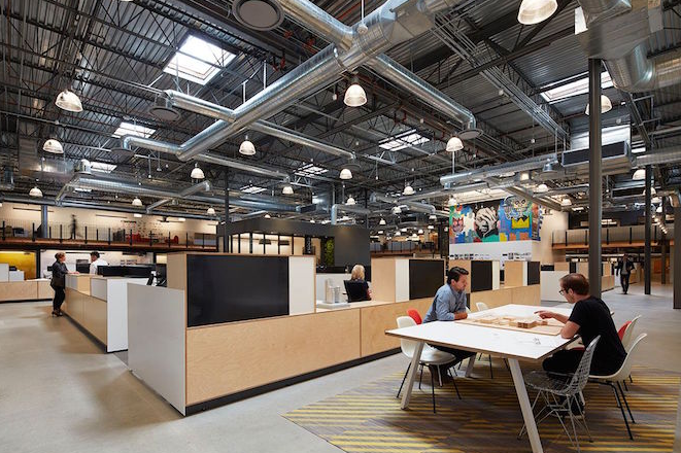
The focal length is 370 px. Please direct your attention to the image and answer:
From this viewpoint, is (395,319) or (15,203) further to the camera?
(15,203)

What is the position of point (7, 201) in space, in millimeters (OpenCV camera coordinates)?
(-15148, -1147, 16449)

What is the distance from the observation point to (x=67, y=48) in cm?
591

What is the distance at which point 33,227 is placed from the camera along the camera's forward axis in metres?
17.3

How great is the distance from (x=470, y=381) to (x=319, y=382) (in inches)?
70.3

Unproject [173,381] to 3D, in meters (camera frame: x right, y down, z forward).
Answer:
(-1.66, 1.54, 3.61)

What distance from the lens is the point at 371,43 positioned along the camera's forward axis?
4330mm

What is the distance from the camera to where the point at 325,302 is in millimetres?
5298

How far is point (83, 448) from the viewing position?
114 inches

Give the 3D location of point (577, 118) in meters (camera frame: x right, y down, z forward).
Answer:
(6.44, -2.93, 10.02)

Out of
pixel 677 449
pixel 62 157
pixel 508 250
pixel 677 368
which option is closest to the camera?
pixel 677 449

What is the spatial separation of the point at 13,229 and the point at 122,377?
1676cm

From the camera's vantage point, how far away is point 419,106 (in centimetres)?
824

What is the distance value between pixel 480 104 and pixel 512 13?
3.58m

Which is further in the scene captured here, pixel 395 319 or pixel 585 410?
pixel 395 319

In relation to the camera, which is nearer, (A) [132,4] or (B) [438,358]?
(B) [438,358]

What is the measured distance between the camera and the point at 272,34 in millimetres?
5620

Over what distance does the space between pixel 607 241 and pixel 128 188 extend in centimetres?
2537

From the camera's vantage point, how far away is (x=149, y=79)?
7455 millimetres

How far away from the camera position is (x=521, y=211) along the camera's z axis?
17377 mm

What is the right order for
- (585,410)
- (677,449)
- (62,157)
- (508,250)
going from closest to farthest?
1. (677,449)
2. (585,410)
3. (62,157)
4. (508,250)

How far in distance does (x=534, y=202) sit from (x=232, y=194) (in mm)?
12585

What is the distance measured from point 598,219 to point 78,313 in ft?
33.4
